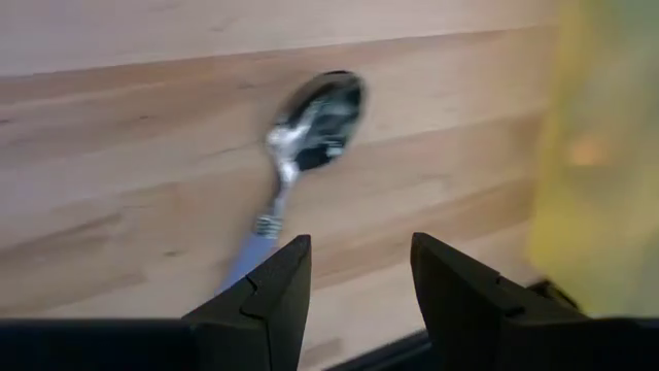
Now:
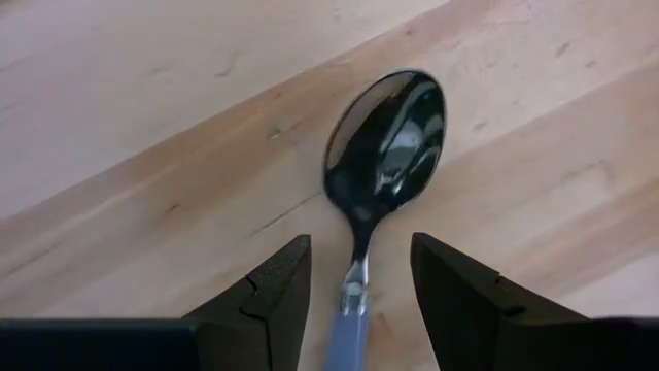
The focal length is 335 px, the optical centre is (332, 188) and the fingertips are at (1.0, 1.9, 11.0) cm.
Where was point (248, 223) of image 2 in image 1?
[200, 148]
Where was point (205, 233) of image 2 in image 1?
[161, 147]
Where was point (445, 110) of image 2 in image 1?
[362, 108]
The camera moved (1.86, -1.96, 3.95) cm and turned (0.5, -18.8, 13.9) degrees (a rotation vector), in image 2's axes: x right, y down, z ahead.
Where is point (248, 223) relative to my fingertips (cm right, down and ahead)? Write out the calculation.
Same point in image 1: (200, 148)
Lens distortion: small
Corrected for the turn = (200, 148) rotated by (-0.5, 18.8, -13.9) degrees = (310, 171)
Disparity in x = 310 - 248 = 62 px
Pixels from centre = 310 - 332 = -22 px
Depth = (focal length × move right - pixels from centre × move ahead) / disparity = (335 × 1.86 - (-22) × 3.95) / 62 = (623.1 - (-86.9)) / 62 = 710 / 62 = 11.5 cm
Right of the camera = (x - centre x) × depth / focal length = (248 - 332) × 11.5 / 335 = -2.9 cm
Down from the camera = (y - centre y) × depth / focal length = (223 - 188) × 11.5 / 335 = 1.2 cm
From the fingertips = (right, down, depth) - fingertips = (-2.9, 1.2, 11.5) - (1.0, 1.9, 11.0) = (-3.9, -0.7, 0.5) cm
If I closed now, would that point be between the fingertips? maybe
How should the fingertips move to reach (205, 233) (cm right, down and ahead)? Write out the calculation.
Same point in image 1: (161, 147)
Lens distortion: small
Corrected for the turn = (161, 147) rotated by (-0.5, 18.8, -13.9) degrees = (279, 179)
Disparity in x = 279 - 205 = 74 px
Pixels from centre = 279 - 332 = -53 px
Depth = (focal length × move right - pixels from centre × move ahead) / disparity = (335 × 1.86 - (-53) × 3.95) / 74 = (623.1 - (-209.35)) / 74 = 832.45 / 74 = 11.2 cm
Right of the camera = (x - centre x) × depth / focal length = (205 - 332) × 11.2 / 335 = -4.2 cm
Down from the camera = (y - centre y) × depth / focal length = (233 - 188) × 11.2 / 335 = 1.5 cm
From the fingertips = (right, down, depth) - fingertips = (-4.2, 1.5, 11.2) - (1.0, 1.9, 11.0) = (-5.2, -0.4, 0.2) cm
If I closed now, would that point be between the fingertips? no
